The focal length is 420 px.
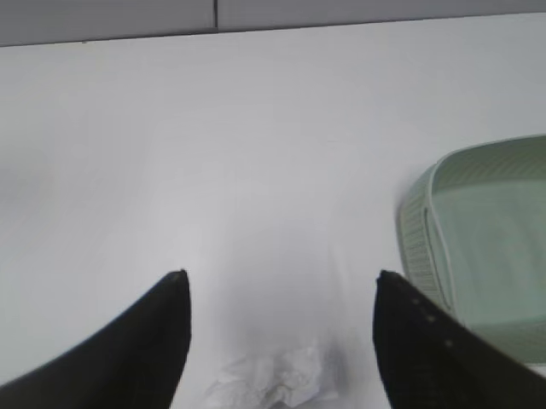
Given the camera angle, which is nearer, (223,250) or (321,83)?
(223,250)

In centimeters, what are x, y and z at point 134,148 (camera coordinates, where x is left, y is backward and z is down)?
(12.1, -35.8, -3.8)

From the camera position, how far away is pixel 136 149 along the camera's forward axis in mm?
358

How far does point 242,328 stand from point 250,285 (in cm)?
3.3

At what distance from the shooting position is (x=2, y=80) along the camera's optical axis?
361mm

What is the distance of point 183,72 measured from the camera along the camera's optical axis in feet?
1.239

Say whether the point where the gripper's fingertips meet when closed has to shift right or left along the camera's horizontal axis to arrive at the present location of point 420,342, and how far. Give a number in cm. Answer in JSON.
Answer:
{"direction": "right", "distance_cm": 2.7}

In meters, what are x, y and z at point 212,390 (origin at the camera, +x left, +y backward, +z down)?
(0.046, -0.306, 0.144)

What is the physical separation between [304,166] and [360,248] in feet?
0.280

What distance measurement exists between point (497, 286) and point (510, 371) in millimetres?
321

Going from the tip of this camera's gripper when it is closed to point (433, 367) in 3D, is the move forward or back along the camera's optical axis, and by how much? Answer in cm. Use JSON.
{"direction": "back", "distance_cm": 4.0}

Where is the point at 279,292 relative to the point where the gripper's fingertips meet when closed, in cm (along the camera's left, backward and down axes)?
(-0.1, -22.1, 4.9)

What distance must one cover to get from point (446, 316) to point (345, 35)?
1.172 feet

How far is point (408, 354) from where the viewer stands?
9.4 cm

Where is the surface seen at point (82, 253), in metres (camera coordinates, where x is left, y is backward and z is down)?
(0.154, -0.335, 0.048)

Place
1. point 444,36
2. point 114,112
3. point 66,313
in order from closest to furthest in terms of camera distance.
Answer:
point 66,313
point 114,112
point 444,36

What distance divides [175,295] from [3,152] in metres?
0.321

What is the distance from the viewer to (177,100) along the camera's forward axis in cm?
37.1

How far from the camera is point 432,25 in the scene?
41.4 cm

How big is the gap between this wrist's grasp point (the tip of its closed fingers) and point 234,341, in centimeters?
22.6

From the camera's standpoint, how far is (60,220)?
1.113 ft

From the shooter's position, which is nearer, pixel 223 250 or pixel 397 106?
pixel 223 250

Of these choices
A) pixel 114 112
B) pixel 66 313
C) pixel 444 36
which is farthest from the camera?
pixel 444 36

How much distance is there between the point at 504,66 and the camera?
41.4 cm

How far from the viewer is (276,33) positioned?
0.395 metres

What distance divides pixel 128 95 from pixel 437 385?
35.2 centimetres
